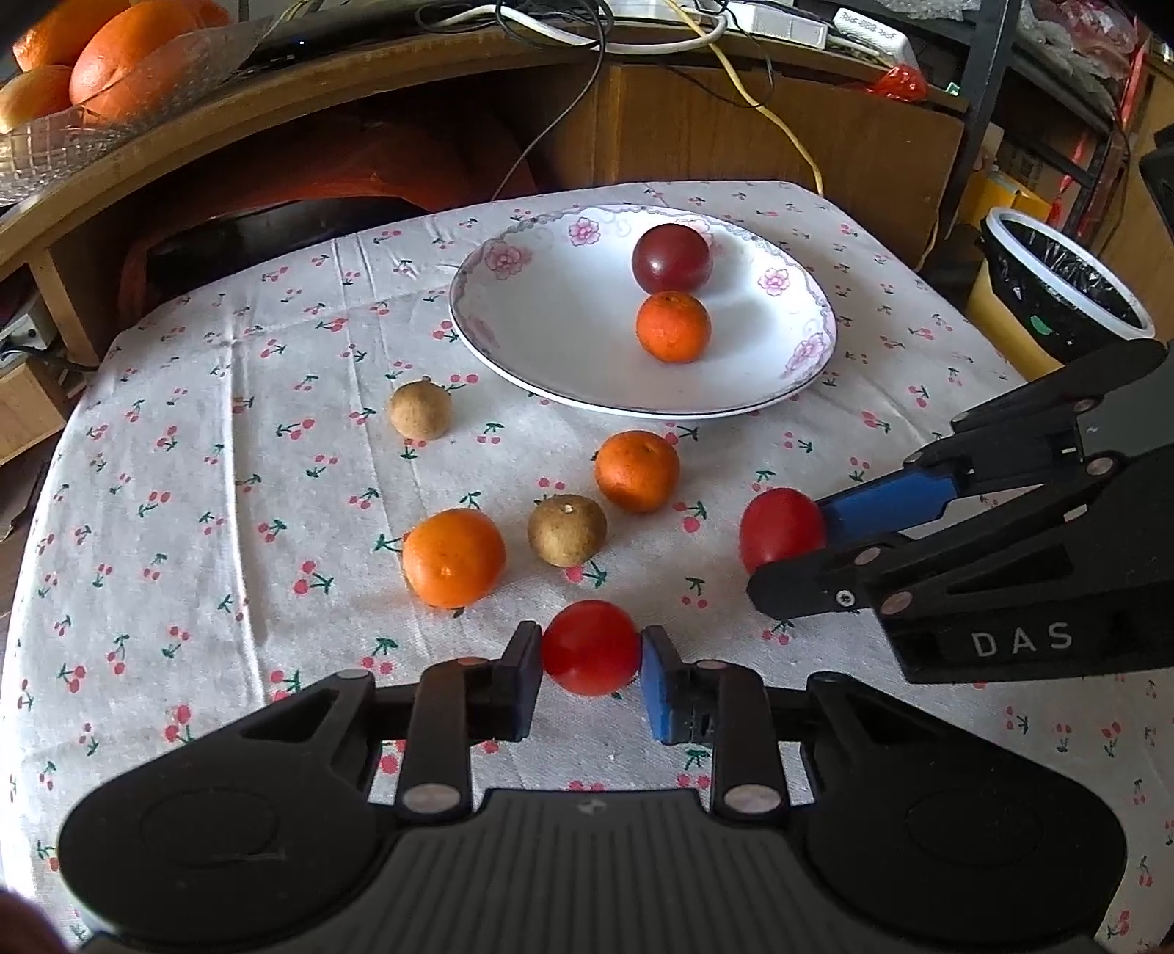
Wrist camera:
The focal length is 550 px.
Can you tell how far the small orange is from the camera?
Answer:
8.9 inches
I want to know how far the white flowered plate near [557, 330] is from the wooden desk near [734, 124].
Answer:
10.6 inches
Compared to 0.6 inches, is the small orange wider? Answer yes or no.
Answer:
Yes
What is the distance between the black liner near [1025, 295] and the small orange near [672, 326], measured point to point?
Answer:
19.7 inches
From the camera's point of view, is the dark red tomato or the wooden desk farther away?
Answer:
The wooden desk
